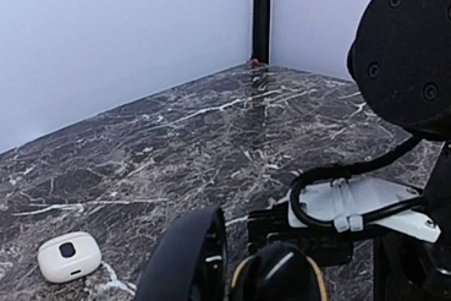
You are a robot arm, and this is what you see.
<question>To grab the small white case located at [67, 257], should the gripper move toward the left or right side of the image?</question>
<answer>left</answer>
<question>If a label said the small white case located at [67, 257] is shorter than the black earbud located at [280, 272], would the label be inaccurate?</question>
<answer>yes</answer>
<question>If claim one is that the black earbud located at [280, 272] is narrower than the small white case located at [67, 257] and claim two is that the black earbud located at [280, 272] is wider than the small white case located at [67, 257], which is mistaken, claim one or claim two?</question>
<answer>claim two</answer>
